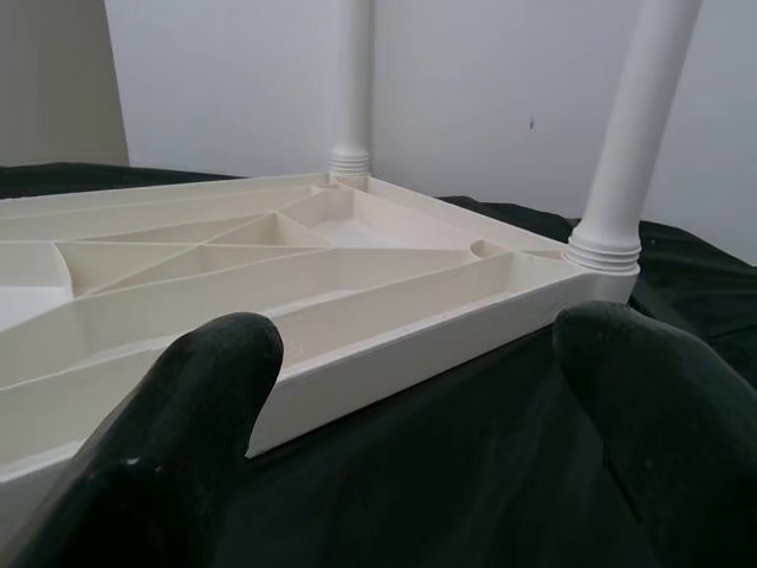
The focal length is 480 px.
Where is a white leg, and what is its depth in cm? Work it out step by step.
Location: (350, 154)
Endpoints: (336, 87), (370, 88)
Apparent span = √((370 − 336)² + (88 − 87)²) = 34 px
True span ≈ 3.7 cm
Depth = focal length × true span / apparent span = 480 × 3.7 / 34 = 52.2 cm
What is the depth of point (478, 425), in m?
0.215
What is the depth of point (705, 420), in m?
0.063
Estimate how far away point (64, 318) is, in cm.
22.5
